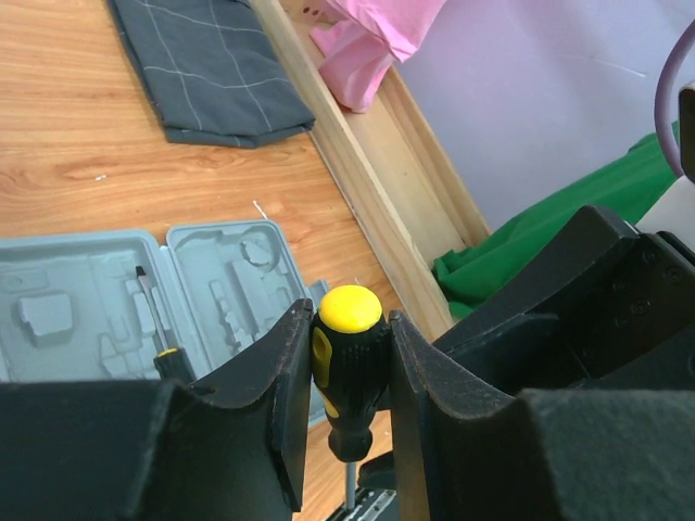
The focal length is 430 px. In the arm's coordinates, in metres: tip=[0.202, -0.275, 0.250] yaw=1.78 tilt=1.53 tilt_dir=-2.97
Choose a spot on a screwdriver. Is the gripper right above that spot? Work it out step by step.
Screwdriver: at (351, 333)
Going straight down, the gripper lands at: (146, 442)
Offset right in the image ≈ -0.017 m (as if seen from straight overhead; perspective puts the point's pixel right of the landing spot)
Offset up in the image ≈ -0.021 m (as if seen from straight overhead; perspective puts the point's pixel above the landing spot)
Image right, in the arm's axes = (cos(yaw), sin(yaw)) = (cos(1.78), sin(1.78)) = (-0.208, 0.978)
Image up, in the arm's axes = (-sin(yaw), cos(yaw)) = (-0.978, -0.208)
Move = offset right · image right + offset up · image up = -0.017 · (-0.208, 0.978) + (-0.021) · (-0.978, -0.208) = (0.024, -0.012) m
Target = tip + move = (0.202, -0.275) + (0.024, -0.012) = (0.226, -0.287) m
Length of the move = √(0.024² + (-0.012)²) = 0.027 m
Lined up (within 0.02 m)? 0.027 ≥ 0.02, so no
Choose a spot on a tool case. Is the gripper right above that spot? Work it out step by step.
Tool case: at (76, 319)
Going straight down, the gripper lands at: (146, 442)
Offset right in the image ≈ -0.073 m
Offset up in the image ≈ 0.070 m
Image right, in the arm's axes = (cos(yaw), sin(yaw)) = (cos(1.78), sin(1.78)) = (-0.208, 0.978)
Image up, in the arm's axes = (-sin(yaw), cos(yaw)) = (-0.978, -0.208)
Move = offset right · image right + offset up · image up = -0.073 · (-0.208, 0.978) + 0.070 · (-0.978, -0.208) = (-0.053, -0.086) m
Target = tip + move = (0.202, -0.275) + (-0.053, -0.086) = (0.149, -0.361) m
Length of the move = √((-0.053)² + (-0.086)²) = 0.101 m
Lined up (within 0.02 m)? 0.101 ≥ 0.02, so no
